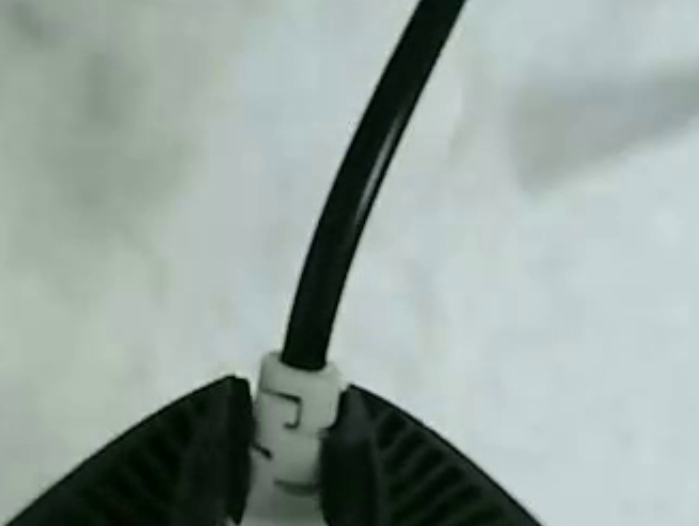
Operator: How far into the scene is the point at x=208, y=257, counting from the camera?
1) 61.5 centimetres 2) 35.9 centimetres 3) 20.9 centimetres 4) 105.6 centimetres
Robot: 3
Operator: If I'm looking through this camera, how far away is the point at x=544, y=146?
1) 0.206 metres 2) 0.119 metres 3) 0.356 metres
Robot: 1
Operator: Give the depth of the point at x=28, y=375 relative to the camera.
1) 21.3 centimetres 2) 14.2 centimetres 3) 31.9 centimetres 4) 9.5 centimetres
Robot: 1
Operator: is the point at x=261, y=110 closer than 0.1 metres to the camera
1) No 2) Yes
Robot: 1
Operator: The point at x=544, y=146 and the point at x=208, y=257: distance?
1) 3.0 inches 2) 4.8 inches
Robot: 1
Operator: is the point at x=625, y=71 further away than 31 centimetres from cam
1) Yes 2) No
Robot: 2
